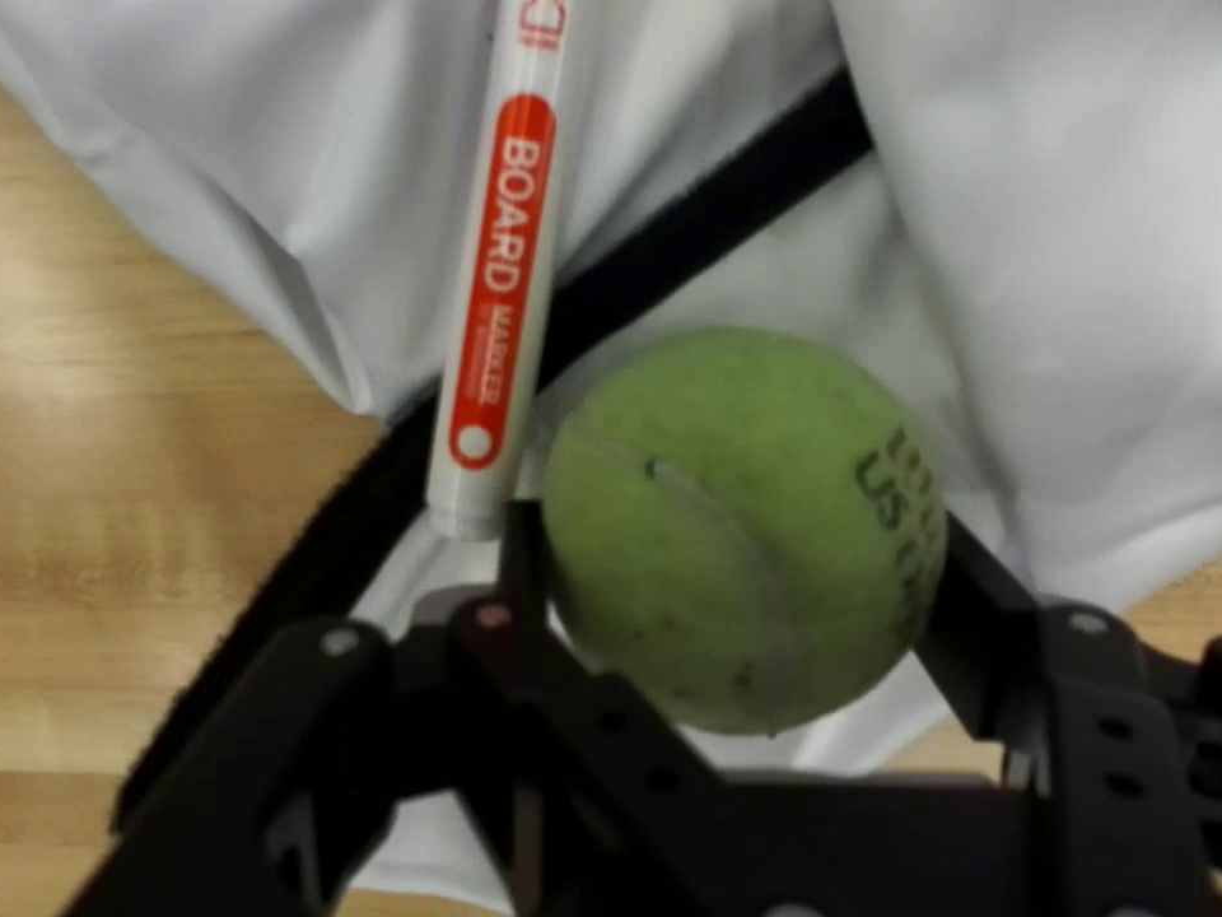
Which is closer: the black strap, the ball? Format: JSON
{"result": "ball"}
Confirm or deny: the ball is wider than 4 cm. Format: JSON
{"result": true}
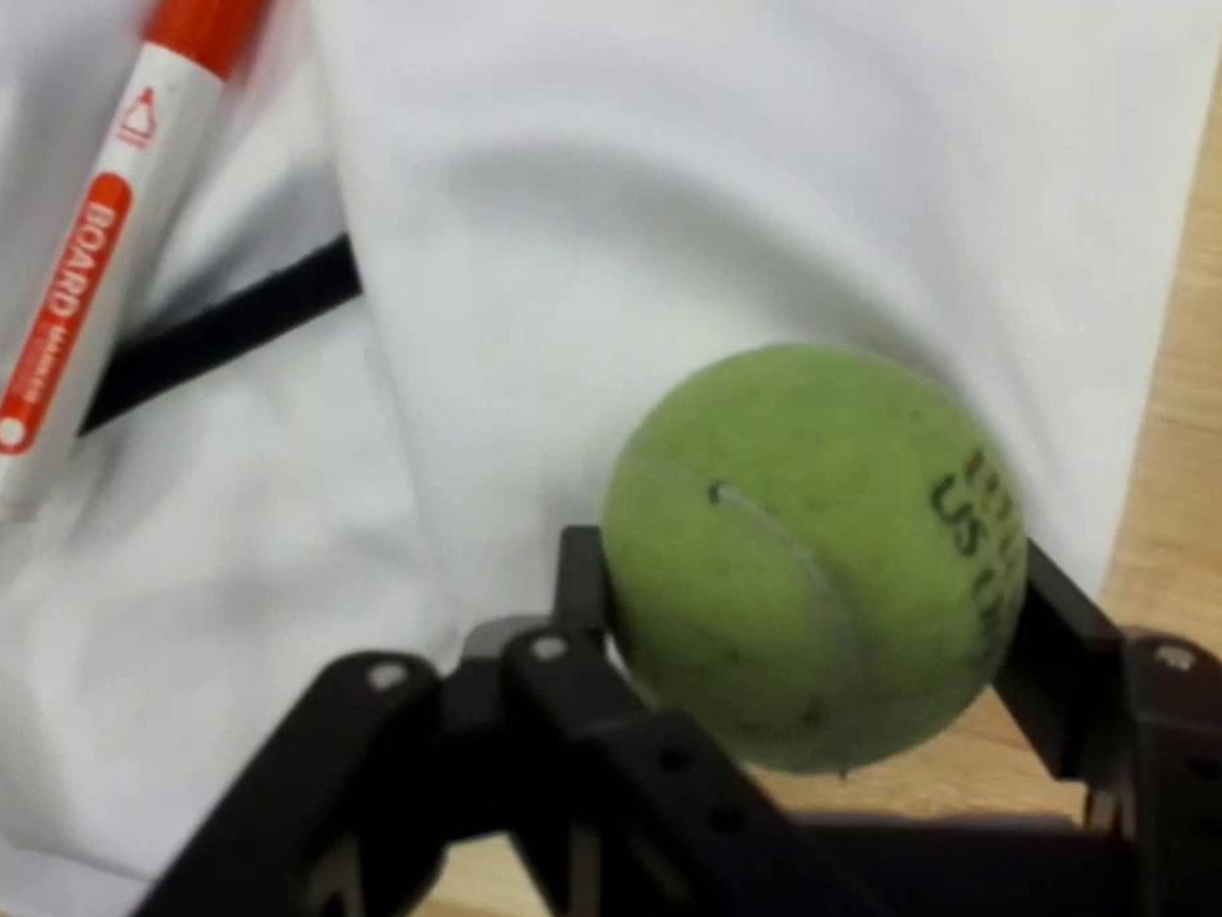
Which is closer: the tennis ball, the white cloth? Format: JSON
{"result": "tennis ball"}
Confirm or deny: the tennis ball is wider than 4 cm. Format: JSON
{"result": true}
